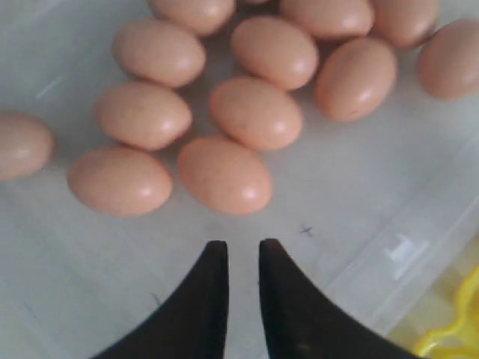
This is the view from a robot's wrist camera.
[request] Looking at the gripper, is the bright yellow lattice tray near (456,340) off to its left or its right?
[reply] right
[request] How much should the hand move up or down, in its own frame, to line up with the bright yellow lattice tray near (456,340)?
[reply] Shift 0.102 m down.
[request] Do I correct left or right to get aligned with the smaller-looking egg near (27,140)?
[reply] I'd say left.
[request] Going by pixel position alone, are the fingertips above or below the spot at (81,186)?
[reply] In the photo, the fingertips are below the spot at (81,186).
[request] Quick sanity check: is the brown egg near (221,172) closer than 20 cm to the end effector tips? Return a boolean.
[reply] true
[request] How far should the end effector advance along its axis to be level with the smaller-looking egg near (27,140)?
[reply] Approximately 0.103 m.
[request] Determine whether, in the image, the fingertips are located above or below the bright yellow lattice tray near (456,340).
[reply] The fingertips appear above the bright yellow lattice tray near (456,340) in the image.
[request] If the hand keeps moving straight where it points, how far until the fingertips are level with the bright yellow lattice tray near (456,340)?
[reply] About 0.069 m.
